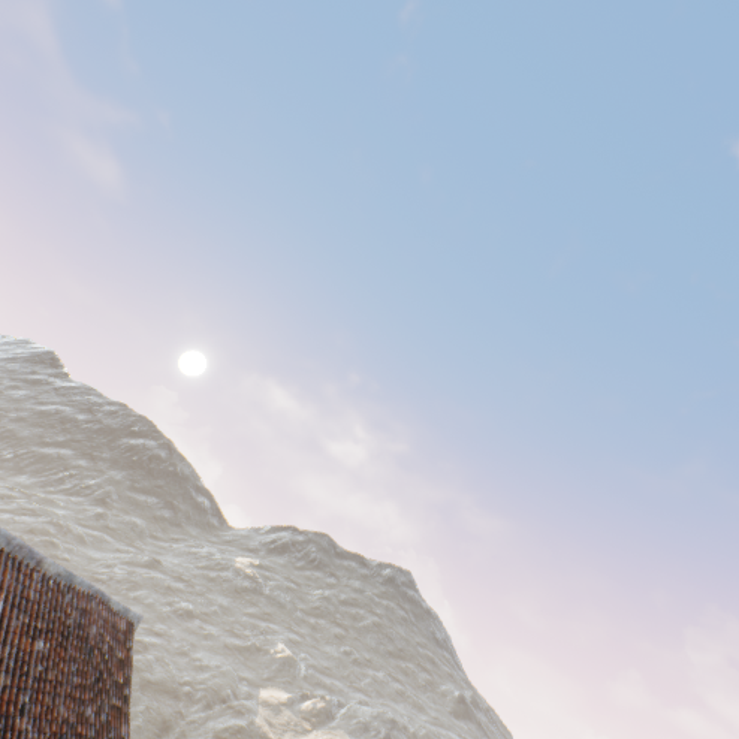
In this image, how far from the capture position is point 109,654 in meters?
11.7

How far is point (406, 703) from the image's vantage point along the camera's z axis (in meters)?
68.5

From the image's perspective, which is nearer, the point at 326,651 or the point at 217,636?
the point at 217,636

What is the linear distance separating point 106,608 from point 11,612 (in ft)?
12.4

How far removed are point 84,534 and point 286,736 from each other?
42.9m

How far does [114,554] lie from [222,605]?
1701cm

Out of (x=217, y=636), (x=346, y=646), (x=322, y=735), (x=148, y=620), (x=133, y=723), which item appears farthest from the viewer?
(x=346, y=646)

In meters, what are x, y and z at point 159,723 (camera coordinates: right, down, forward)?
(-15.96, 27.20, 37.89)

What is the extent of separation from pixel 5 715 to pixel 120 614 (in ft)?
16.0

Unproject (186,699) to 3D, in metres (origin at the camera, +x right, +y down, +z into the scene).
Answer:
(-15.68, 28.62, 42.61)

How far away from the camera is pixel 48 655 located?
9.33m

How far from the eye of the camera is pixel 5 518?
63.3 meters

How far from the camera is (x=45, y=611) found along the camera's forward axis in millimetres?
9467

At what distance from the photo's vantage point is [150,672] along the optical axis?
1687 inches

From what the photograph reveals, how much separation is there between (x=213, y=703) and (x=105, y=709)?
1614 inches

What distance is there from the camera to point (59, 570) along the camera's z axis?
397 inches

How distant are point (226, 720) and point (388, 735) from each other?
19704 millimetres

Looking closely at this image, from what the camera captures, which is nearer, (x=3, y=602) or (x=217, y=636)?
(x=3, y=602)

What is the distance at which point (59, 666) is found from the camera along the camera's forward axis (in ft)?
31.4

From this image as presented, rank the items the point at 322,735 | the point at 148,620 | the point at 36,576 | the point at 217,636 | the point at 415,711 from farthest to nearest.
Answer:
the point at 415,711 > the point at 217,636 > the point at 148,620 > the point at 322,735 > the point at 36,576

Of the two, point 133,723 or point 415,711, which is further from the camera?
point 415,711

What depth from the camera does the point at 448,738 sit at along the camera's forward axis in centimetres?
6289

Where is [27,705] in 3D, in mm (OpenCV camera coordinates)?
(-5770, 5719, 8512)
